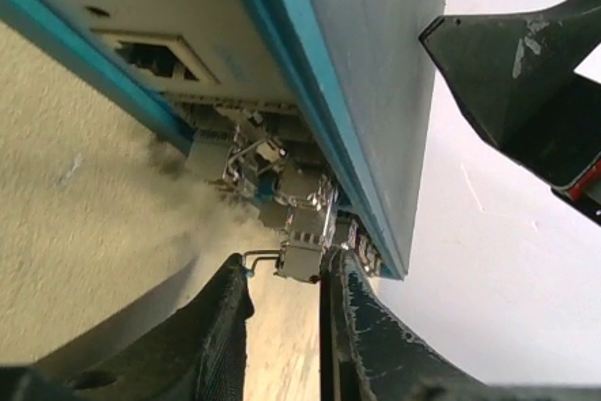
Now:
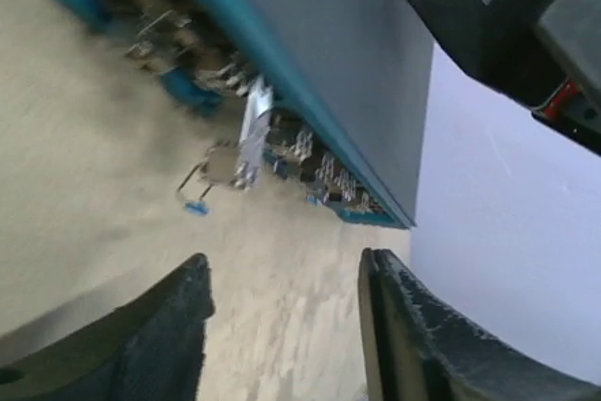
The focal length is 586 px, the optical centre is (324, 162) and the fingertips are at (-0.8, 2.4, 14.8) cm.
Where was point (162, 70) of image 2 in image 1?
[246, 188]
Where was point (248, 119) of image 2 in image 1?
[324, 236]
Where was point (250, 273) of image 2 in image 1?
[265, 349]
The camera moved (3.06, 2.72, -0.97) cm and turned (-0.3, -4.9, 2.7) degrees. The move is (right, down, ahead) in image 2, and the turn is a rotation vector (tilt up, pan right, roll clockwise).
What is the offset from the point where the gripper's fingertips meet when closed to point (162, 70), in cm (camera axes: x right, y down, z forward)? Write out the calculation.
Match in image 1: (246, 188)
Lens distortion: small
Corrected for the turn = (246, 188) rotated by (0.3, 4.9, -2.7) degrees = (298, 187)
Disparity in x = 298 - 162 = 136 px
Pixels from centre = 298 - 324 = -26 px
Depth = (focal length * move right - pixels from centre * move ahead) / disparity = (586 * 3.06 - (-26) * (-0.97)) / 136 = (1793.16 - 25.22) / 136 = 1767.94 / 136 = 13.0 cm
Right of the camera = (x - centre x) * depth / focal length = (162 - 324) * 13.0 / 586 = -3.6 cm
Down from the camera = (y - centre y) * depth / focal length = (70 - 162) * 13.0 / 586 = -2.0 cm
From the fingertips = (right, down, depth) - fingertips = (-3.6, -2.0, 13.0) - (-0.8, 2.4, 14.8) = (-2.8, -4.4, -1.8) cm
Between the fingers? no
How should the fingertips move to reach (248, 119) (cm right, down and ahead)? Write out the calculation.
Match in image 1: (324, 236)
Lens distortion: small
Corrected for the turn = (324, 236) rotated by (0.3, 4.9, -2.7) degrees = (378, 232)
Disparity in x = 378 - 248 = 130 px
Pixels from centre = 378 - 324 = 54 px
Depth = (focal length * move right - pixels from centre * move ahead) / disparity = (586 * 3.06 - 54 * (-0.97)) / 130 = (1793.16 - (-52.38)) / 130 = 1845.54 / 130 = 14.2 cm
Right of the camera = (x - centre x) * depth / focal length = (248 - 324) * 14.2 / 586 = -1.8 cm
Down from the camera = (y - centre y) * depth / focal length = (119 - 162) * 14.2 / 586 = -1.0 cm
From the fingertips = (right, down, depth) - fingertips = (-1.8, -1.0, 14.2) - (-0.8, 2.4, 14.8) = (-1.0, -3.4, -0.6) cm
Between the fingers? no
